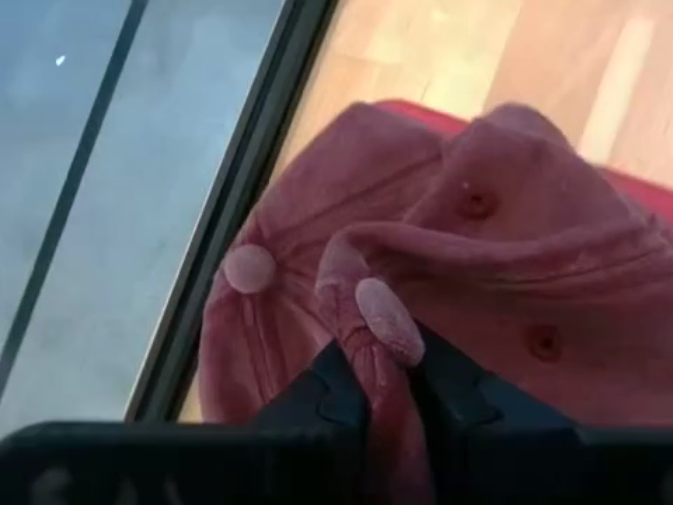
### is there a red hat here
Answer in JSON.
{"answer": true}

